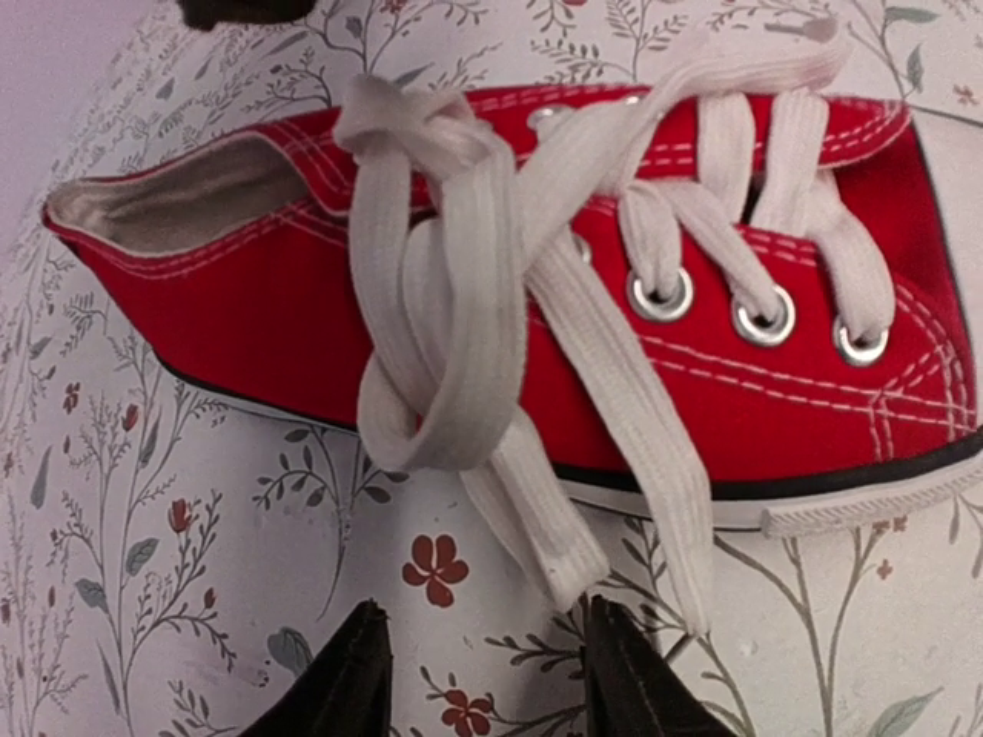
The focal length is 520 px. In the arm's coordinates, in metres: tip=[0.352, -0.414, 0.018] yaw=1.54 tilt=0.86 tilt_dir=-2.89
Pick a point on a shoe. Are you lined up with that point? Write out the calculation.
Shoe: pixel (742, 252)
Where the gripper would land, going straight down: (509, 617)
Gap right in the image ≈ 0.049 m
Gap up in the image ≈ 0.054 m
Image right, in the arm's axes = (cos(yaw), sin(yaw)) = (cos(1.54), sin(1.54)) = (0.031, 1.000)
Image up, in the arm's axes = (-sin(yaw), cos(yaw)) = (-1.000, 0.031)
Move = gap right × image right + gap up × image up = 0.049 × (0.031, 1.000) + 0.054 × (-1.000, 0.031) = (-0.052, 0.051) m
Target = tip + move = (0.352, -0.414) + (-0.052, 0.051) = (0.300, -0.363) m
Length of the move = √((-0.052)² + 0.051²) = 0.073 m
Lined up (within 0.02 m)? 0.073 ≥ 0.02, so no
